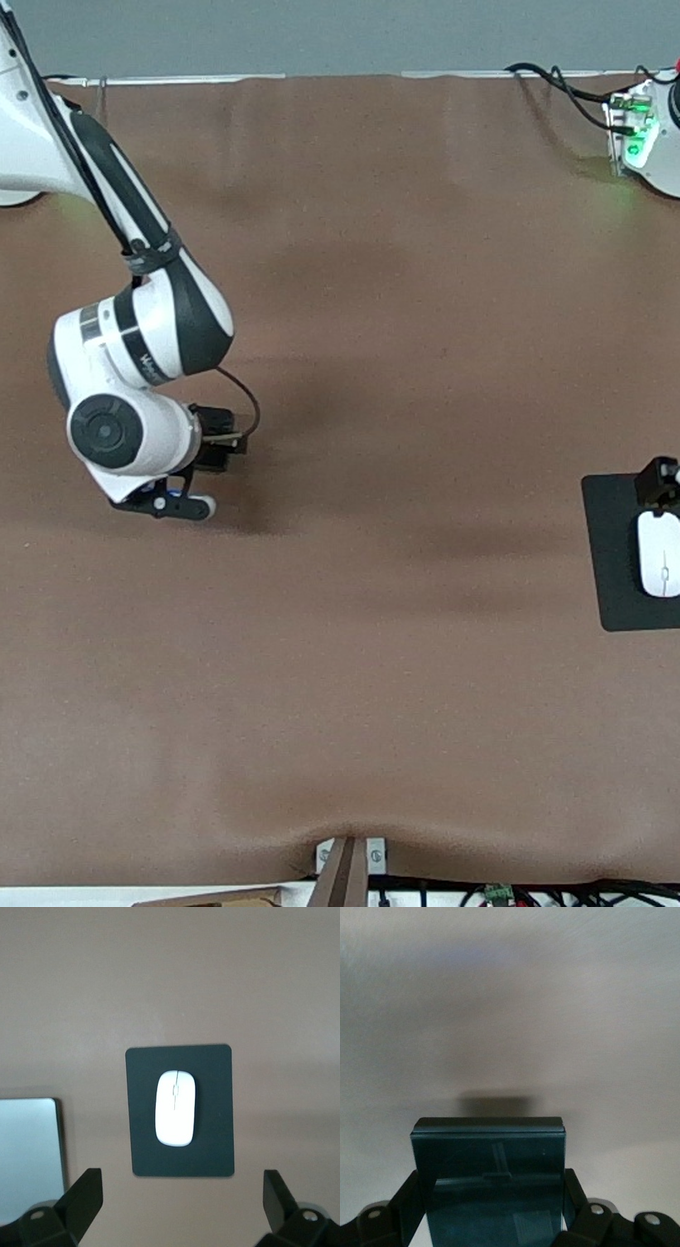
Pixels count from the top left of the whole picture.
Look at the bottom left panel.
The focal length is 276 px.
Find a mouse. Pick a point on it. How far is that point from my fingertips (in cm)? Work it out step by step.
Where the fingertips would meet: at (182, 1183), depth ≈ 16.4 cm
Mouse: at (175, 1109), depth ≈ 40.1 cm
Forward = object depth - fingertip depth = 40.1 - 16.4 = 23.7 cm
Right of the fingertips ≈ -2.5 cm
Down from the fingertips ≈ -2.0 cm
Distance = √(forward² + right² + down²) = √(23.7² + (-2.5)² + (-2.0)²) = 23.9 cm
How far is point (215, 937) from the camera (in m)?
0.399
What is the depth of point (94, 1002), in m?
0.422
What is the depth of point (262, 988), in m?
0.400
